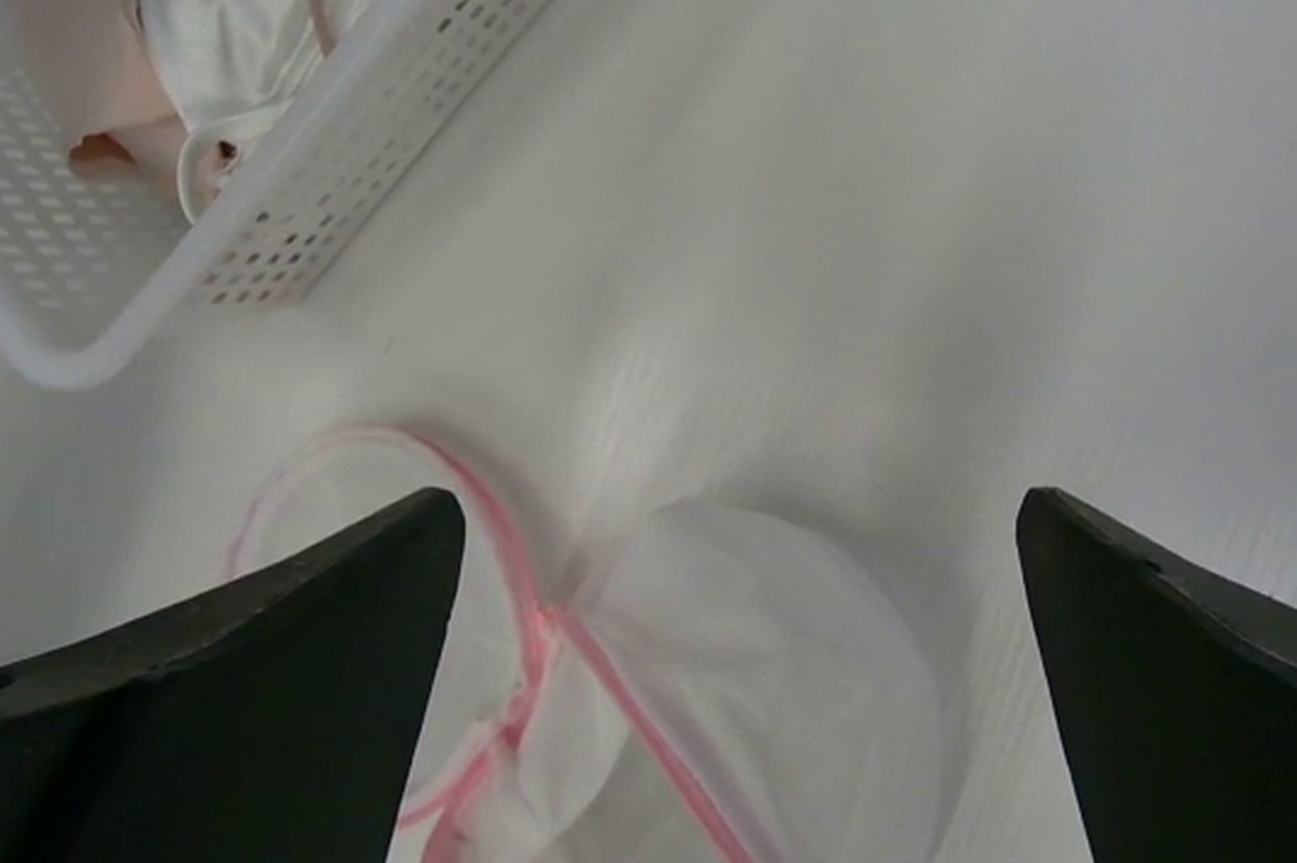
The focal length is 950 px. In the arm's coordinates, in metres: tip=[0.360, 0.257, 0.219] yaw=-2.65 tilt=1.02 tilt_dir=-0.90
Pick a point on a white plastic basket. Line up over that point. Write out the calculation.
White plastic basket: at (90, 260)
Spot straight below the gripper: (905, 500)
Offset right in the image ≈ -0.315 m
Offset up in the image ≈ 0.093 m
Image right, in the arm's axes = (cos(yaw), sin(yaw)) = (cos(-2.65), sin(-2.65)) = (-0.882, -0.472)
Image up, in the arm's axes = (-sin(yaw), cos(yaw)) = (0.472, -0.882)
Move = offset right · image right + offset up · image up = -0.315 · (-0.882, -0.472) + 0.093 · (0.472, -0.882) = (0.322, 0.067) m
Goal = tip + move = (0.360, 0.257) + (0.322, 0.067) = (0.682, 0.324) m
Length of the move = √(0.322² + 0.067²) = 0.329 m
Already lined up (within 0.02 m)? 0.329 ≥ 0.02, so no
